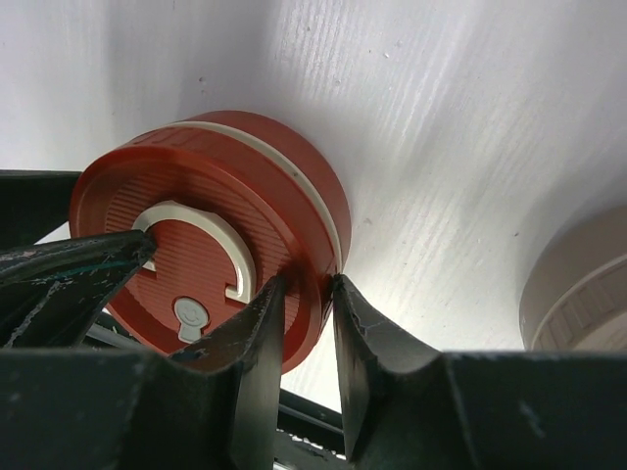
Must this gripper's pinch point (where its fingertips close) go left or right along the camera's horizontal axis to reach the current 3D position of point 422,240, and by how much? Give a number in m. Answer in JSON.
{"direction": "right", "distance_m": 0.056}

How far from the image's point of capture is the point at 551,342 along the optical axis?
0.14 metres

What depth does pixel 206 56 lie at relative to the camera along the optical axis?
0.17m

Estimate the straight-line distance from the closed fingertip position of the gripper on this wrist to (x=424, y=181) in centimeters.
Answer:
7.3

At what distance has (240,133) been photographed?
146mm

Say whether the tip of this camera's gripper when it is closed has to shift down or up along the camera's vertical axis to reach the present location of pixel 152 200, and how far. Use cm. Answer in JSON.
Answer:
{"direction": "up", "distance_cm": 3.1}

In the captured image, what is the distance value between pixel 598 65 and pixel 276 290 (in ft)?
0.47

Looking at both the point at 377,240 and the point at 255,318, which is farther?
the point at 377,240

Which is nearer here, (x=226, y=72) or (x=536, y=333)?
(x=536, y=333)

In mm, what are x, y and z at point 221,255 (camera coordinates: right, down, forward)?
(-35, 7, 146)

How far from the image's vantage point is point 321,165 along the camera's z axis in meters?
0.17

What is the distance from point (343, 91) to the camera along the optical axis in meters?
0.17

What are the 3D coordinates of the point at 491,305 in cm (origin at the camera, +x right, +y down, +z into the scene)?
(9.2, 3.6, 19.7)

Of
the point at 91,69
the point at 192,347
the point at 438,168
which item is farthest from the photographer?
the point at 91,69

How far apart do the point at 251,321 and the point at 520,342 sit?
6.69 inches

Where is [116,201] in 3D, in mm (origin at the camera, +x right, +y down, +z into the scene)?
(-81, -14, 156)

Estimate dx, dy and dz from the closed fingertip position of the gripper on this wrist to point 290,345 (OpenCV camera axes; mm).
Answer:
(-8, 28, 7)

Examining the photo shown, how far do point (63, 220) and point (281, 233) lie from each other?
104mm

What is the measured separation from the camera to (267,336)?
0.282 feet

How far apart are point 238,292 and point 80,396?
0.12 metres

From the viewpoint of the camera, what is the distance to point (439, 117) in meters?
0.16

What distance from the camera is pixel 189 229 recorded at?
0.477 ft

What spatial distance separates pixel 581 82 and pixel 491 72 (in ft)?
0.11

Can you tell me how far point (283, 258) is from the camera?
0.14 meters

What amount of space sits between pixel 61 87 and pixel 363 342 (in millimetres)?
216

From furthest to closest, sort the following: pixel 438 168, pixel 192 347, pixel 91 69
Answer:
1. pixel 91 69
2. pixel 438 168
3. pixel 192 347

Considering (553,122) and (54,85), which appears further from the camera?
(54,85)
